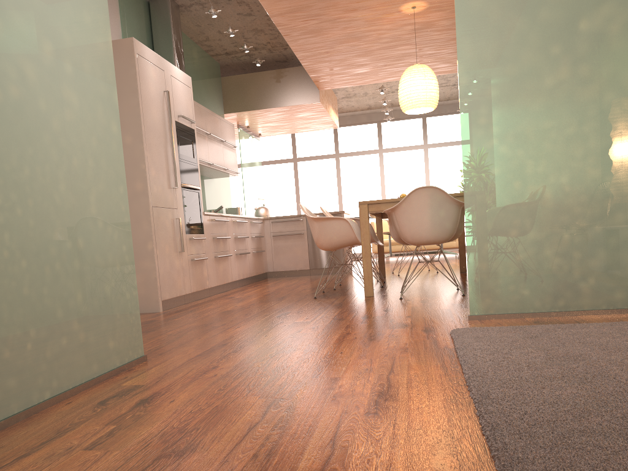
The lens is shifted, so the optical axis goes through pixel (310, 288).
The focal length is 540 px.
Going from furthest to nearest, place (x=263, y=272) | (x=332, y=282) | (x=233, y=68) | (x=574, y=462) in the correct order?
(x=233, y=68)
(x=263, y=272)
(x=332, y=282)
(x=574, y=462)

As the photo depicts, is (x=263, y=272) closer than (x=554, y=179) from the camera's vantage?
No

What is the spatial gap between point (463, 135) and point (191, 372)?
1.94 meters

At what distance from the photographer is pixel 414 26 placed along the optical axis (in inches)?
218

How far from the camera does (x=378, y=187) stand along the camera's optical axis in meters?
12.6

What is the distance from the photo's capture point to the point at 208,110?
692cm

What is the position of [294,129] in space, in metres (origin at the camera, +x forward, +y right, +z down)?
(10.26, -0.30, -3.00)

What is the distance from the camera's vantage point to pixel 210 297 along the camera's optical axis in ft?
18.7

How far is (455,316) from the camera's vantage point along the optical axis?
10.7 feet

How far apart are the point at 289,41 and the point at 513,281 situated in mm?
4439

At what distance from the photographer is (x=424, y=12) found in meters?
5.66

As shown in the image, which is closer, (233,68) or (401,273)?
(401,273)

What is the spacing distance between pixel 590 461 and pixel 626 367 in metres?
0.84

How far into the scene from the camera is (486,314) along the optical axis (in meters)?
3.05

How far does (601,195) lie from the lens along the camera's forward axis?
288 centimetres

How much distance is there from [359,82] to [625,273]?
6.03m

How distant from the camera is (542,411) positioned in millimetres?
1437

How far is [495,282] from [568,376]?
1.33m

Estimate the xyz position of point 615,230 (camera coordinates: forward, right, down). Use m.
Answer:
(2.89, 1.63, -0.31)

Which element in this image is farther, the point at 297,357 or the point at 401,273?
the point at 401,273

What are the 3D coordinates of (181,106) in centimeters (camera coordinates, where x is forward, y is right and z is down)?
(531, -126, -178)

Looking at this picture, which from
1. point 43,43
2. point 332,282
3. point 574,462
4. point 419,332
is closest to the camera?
point 574,462

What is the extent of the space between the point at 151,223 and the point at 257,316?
1.38 m
